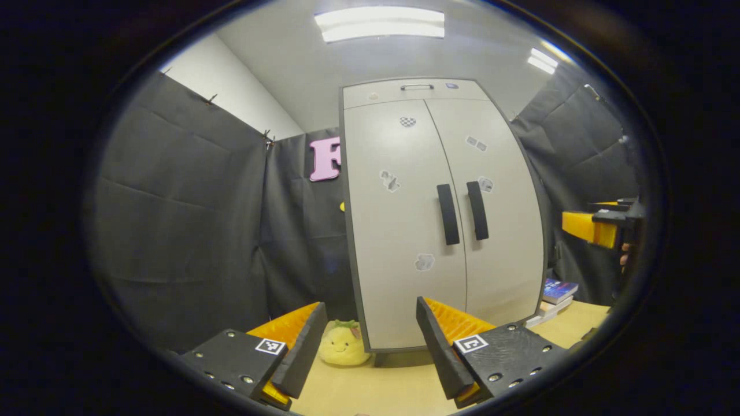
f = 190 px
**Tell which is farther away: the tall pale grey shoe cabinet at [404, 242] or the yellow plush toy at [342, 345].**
yellow plush toy

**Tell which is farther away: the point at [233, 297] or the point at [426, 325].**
point at [233, 297]

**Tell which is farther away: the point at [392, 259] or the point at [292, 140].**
point at [292, 140]

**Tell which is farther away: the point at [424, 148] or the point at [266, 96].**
point at [266, 96]

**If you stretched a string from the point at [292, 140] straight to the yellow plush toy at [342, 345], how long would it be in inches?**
56.5

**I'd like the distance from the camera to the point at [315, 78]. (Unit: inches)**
69.8

